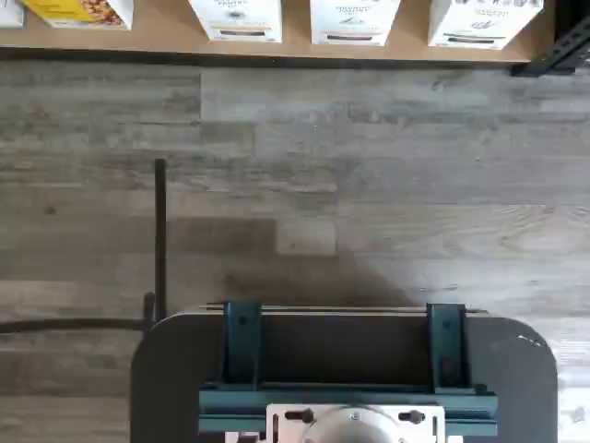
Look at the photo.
Query: Which of the point at column 338, row 357 and the point at column 541, row 199 is at the greater distance from the camera?
Result: the point at column 541, row 199
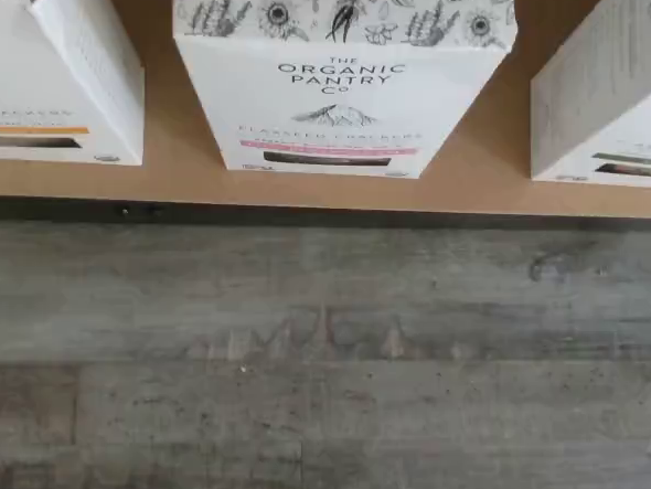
Query: Which of the point at column 478, row 19 and the point at column 491, row 192 is at the greater distance from the camera?
Result: the point at column 491, row 192
